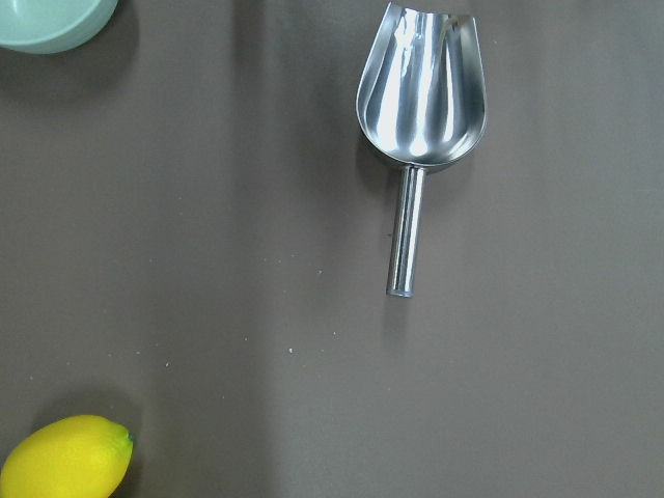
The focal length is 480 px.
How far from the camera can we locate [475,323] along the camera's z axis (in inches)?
15.11

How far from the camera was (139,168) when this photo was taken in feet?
1.27

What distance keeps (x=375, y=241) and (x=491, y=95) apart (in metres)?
0.15

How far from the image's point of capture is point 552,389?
1.253 feet

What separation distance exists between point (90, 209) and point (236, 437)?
215 millimetres

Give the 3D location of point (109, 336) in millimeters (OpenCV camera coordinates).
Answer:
(-176, 70, 378)

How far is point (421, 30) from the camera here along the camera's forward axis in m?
0.38

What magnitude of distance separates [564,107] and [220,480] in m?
0.41

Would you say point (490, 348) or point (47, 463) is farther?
point (490, 348)

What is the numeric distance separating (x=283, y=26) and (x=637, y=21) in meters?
0.30

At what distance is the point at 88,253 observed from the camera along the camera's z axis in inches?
15.01

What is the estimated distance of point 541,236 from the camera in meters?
0.39

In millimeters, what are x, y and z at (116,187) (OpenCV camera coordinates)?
(-174, -48, 385)

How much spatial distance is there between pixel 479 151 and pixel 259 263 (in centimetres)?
20.0

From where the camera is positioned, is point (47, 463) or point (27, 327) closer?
point (47, 463)

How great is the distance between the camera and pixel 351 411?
0.38 m

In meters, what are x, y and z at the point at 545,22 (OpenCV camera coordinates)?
(0.177, -0.188, 0.400)

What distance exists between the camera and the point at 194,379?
0.38 m

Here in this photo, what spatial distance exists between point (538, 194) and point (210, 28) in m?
0.30

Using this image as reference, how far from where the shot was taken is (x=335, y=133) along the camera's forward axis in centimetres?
39.1

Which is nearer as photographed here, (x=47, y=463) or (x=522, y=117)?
(x=47, y=463)
